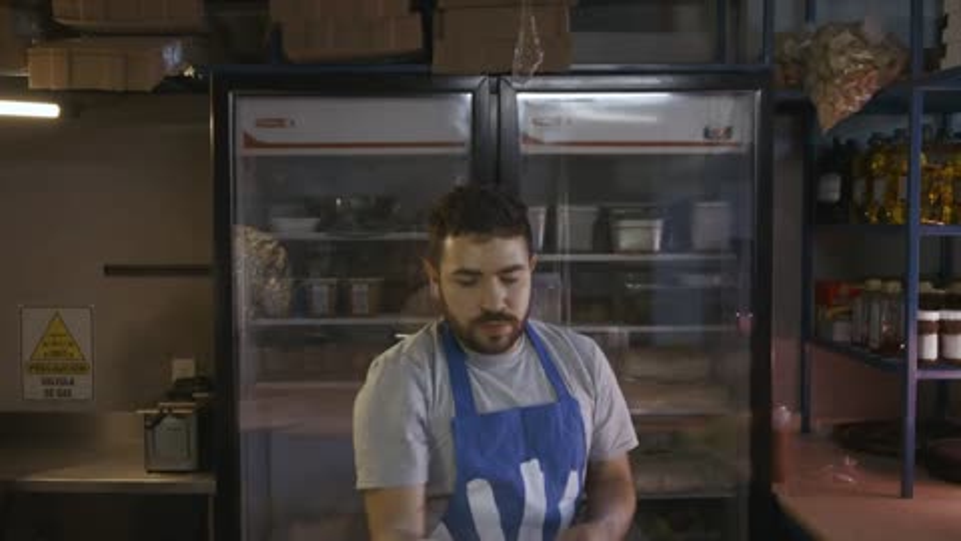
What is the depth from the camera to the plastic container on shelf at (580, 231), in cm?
290.1
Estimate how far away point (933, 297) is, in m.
2.664
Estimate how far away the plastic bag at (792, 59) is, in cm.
280.5
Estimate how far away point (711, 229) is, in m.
2.848
